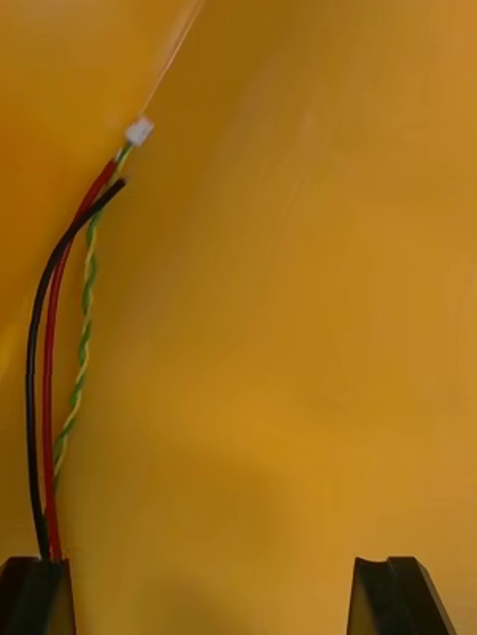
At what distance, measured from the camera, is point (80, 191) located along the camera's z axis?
132mm

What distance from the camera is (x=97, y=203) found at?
0.134 meters

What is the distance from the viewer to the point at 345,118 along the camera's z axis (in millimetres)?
129

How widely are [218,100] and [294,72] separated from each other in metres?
0.017

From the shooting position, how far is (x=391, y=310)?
131 mm

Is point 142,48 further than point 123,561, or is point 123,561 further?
point 123,561

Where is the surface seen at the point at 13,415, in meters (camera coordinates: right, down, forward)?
(-0.052, 0.022, 0.144)

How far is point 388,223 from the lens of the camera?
0.129m

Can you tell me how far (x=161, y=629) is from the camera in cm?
14.3

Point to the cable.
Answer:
(48,400)

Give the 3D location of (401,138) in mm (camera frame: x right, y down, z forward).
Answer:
(33, -37, 128)

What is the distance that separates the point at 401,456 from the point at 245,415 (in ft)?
0.109

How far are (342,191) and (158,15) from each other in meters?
0.052

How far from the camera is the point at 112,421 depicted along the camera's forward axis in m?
0.141

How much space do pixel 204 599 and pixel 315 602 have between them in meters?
0.024

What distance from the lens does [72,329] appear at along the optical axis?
0.460ft
